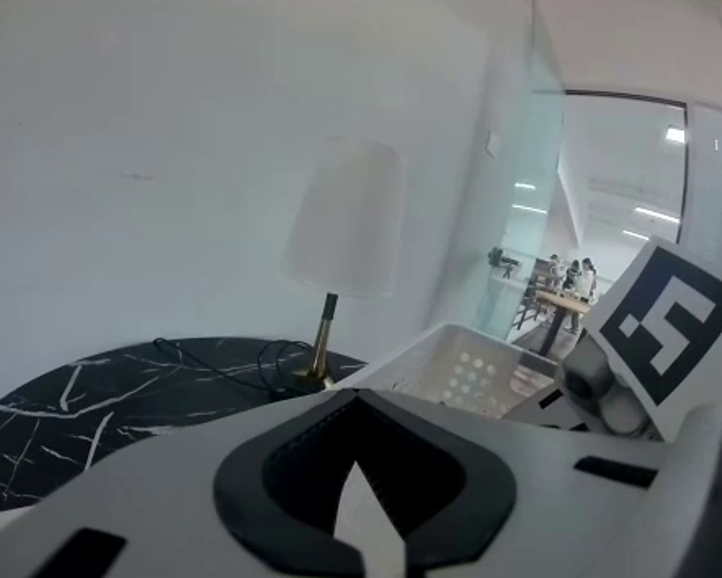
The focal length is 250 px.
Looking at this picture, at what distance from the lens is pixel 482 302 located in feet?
3.360

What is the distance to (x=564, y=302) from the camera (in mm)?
2515

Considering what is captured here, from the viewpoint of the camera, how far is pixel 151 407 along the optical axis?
0.262 meters

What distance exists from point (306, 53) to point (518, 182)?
3.904ft

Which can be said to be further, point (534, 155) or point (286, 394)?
point (534, 155)

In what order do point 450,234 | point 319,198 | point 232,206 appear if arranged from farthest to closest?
1. point 450,234
2. point 232,206
3. point 319,198

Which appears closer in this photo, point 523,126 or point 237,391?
point 237,391

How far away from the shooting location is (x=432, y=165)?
68.7cm

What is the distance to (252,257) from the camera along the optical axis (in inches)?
18.14

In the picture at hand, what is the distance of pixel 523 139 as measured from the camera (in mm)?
1014

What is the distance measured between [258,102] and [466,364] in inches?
20.73

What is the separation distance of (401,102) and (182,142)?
526 mm

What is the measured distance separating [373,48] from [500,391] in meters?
0.713

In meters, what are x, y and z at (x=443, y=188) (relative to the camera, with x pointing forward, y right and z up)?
(0.760, 0.277, 0.332)

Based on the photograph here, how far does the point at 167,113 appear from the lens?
0.275 metres

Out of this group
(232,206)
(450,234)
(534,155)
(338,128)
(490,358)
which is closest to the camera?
(490,358)

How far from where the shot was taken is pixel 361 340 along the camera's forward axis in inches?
30.02

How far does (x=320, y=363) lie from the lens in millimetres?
370

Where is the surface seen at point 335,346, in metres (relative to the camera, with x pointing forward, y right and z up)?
(0.702, -0.072, -0.168)

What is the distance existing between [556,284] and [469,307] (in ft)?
10.913

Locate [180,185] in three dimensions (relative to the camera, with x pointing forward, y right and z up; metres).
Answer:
(0.334, -0.303, 0.170)

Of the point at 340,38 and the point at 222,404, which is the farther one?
the point at 340,38

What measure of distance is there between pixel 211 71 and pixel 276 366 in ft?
1.773
